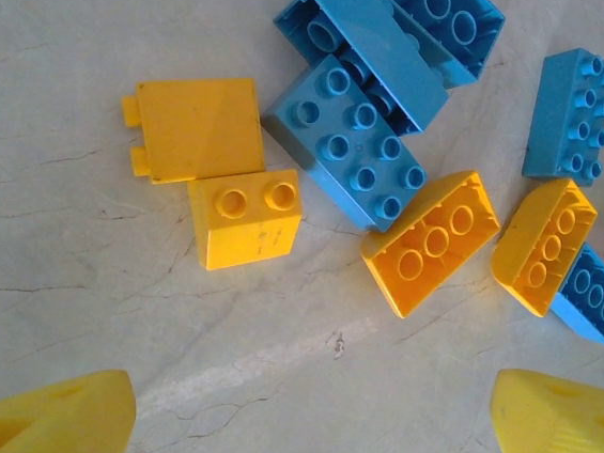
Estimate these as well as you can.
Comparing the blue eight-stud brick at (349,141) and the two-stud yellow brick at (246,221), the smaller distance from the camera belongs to the two-stud yellow brick.
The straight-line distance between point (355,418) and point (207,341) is 0.082 m.
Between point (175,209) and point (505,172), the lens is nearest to point (175,209).
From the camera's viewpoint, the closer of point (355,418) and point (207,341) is point (207,341).
